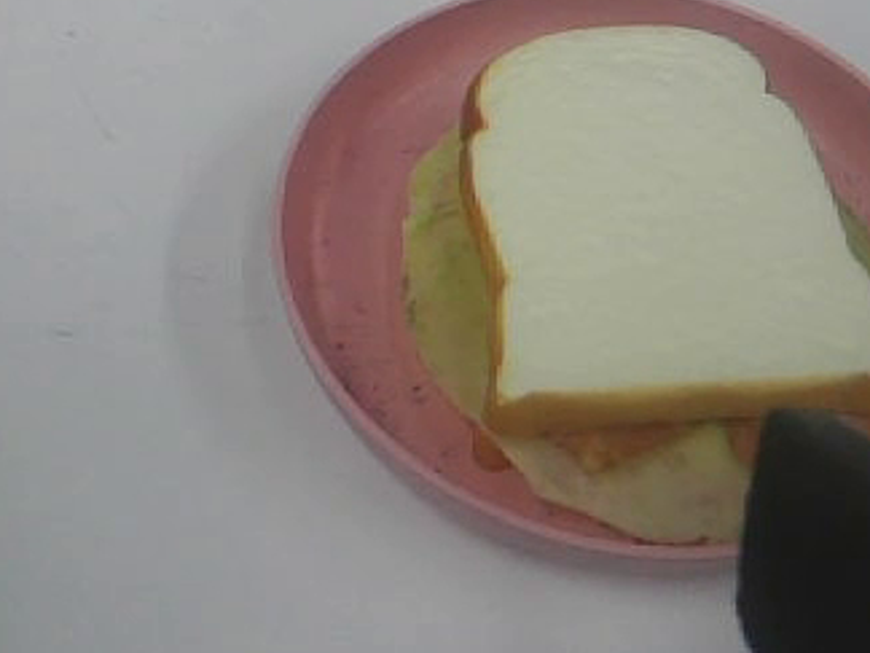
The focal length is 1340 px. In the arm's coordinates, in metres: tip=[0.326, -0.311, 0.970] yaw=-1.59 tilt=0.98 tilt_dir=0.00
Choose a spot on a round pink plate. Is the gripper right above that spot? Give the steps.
Round pink plate: at (366, 135)
Where the gripper would land: below the image
Error right in the image ≈ 0.008 m
Error up in the image ≈ 0.223 m
Image right, in the arm's axes = (cos(yaw), sin(yaw)) = (cos(-1.59), sin(-1.59)) = (-0.019, -1.000)
Image up, in the arm's axes = (-sin(yaw), cos(yaw)) = (1.000, -0.019)
Move = error right × image right + error up × image up = 0.008 × (-0.019, -1.000) + 0.223 × (1.000, -0.019) = (0.223, -0.012) m
New position = tip + move = (0.326, -0.311) + (0.223, -0.012) = (0.549, -0.323) m
Distance to move = √(0.223² + (-0.012)²) = 0.223 m
Lined up (within 0.02 m)? 0.223 ≥ 0.02, so no
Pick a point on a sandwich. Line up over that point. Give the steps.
Sandwich: at (675, 243)
Where the gripper would land: below the image
Error right in the image ≈ 0.092 m
Error up in the image ≈ 0.152 m
Image right, in the arm's axes = (cos(yaw), sin(yaw)) = (cos(-1.59), sin(-1.59)) = (-0.019, -1.000)
Image up, in the arm's axes = (-sin(yaw), cos(yaw)) = (1.000, -0.019)
Move = error right × image right + error up × image up = 0.092 × (-0.019, -1.000) + 0.152 × (1.000, -0.019) = (0.150, -0.095) m
New position = tip + move = (0.326, -0.311) + (0.150, -0.095) = (0.476, -0.406) m
Distance to move = √(0.150² + (-0.095)²) = 0.178 m
Already lined up (within 0.02 m)? 0.178 ≥ 0.02, so no
